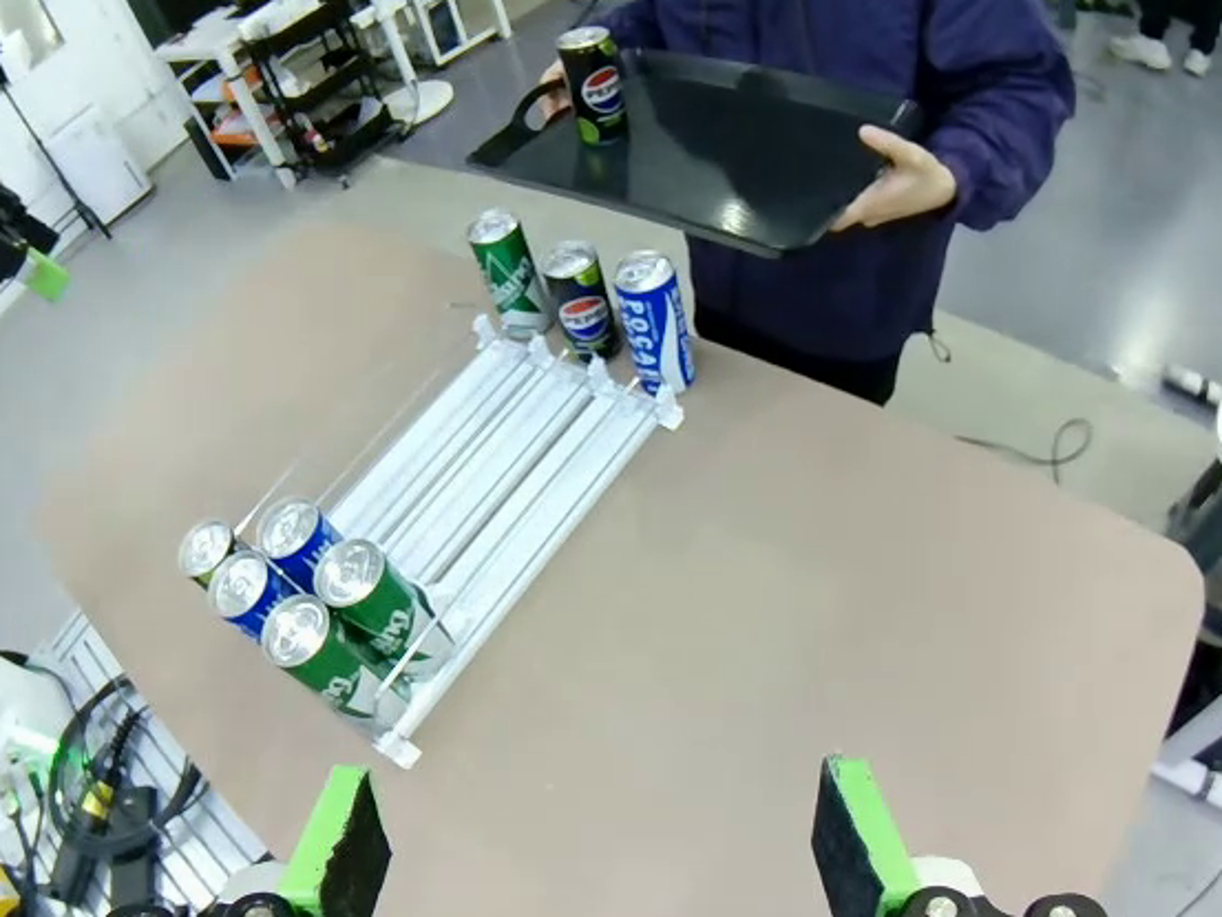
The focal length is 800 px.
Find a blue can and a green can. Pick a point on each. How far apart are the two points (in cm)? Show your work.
Blue can: pixel (295, 533), depth ≈ 53.5 cm
Green can: pixel (359, 582), depth ≈ 50.0 cm
Offset across the image ≈ 6.8 cm
Depth offset = 53.5 − 50.0 = 3.5 cm
Distance = √(offset across the image² + depth offset²) = √(6.8² + 3.5²) = 7.6 cm
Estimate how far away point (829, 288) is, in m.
0.782
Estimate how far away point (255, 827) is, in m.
0.574
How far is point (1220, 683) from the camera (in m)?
1.178
